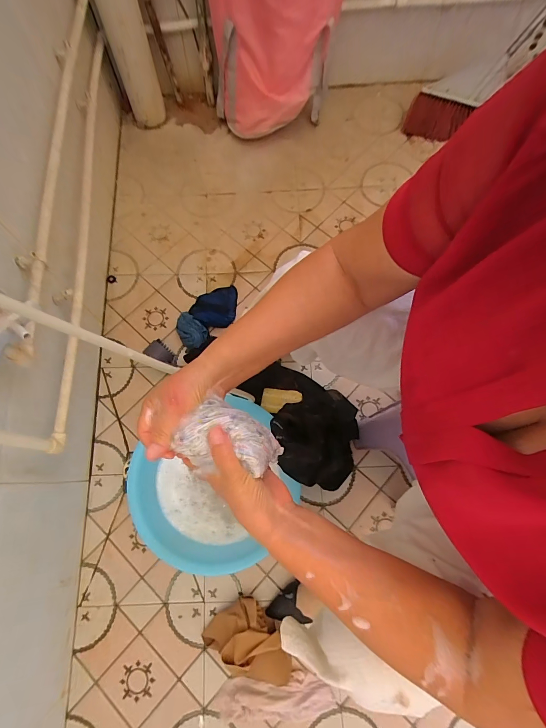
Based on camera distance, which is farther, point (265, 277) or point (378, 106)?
point (378, 106)

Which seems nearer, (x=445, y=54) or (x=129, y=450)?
(x=129, y=450)

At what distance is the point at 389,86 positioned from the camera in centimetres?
119.3

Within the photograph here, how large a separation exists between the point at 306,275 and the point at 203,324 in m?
0.574

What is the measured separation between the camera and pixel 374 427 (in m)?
0.740

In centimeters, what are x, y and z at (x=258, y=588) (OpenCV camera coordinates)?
(-3.6, 53.1, 67.4)

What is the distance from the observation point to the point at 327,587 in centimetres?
26.5

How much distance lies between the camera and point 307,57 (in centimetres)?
98.0

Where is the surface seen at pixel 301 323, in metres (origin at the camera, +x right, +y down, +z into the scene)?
(0.030, -0.043, 0.363)

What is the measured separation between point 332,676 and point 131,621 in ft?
1.878

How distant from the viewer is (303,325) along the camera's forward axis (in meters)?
0.367

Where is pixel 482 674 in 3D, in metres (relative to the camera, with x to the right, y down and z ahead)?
(0.155, 0.231, 0.216)

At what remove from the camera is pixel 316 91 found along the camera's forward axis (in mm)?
1086

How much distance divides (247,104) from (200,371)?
3.320ft

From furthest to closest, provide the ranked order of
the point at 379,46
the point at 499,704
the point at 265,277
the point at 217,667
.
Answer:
the point at 379,46, the point at 265,277, the point at 217,667, the point at 499,704

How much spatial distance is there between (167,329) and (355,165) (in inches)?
32.23

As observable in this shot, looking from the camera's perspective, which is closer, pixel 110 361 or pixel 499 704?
pixel 499 704

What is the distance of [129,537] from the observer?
2.310ft

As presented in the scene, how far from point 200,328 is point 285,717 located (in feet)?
2.978

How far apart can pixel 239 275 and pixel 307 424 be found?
0.518 meters

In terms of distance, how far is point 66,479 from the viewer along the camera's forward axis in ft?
2.125

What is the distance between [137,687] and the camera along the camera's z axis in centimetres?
58.3

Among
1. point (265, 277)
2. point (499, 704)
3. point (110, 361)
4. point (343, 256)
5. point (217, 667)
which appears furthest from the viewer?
point (265, 277)
